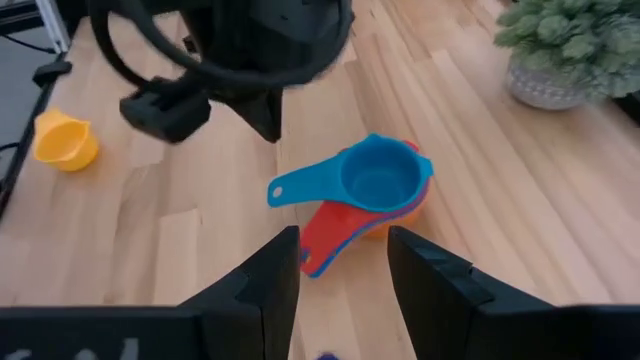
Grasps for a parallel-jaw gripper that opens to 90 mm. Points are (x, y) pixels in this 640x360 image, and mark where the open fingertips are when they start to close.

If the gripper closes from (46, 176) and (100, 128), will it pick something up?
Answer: Yes

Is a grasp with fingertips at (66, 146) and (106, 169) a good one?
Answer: No

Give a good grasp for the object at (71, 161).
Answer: [[41, 175], [94, 125]]

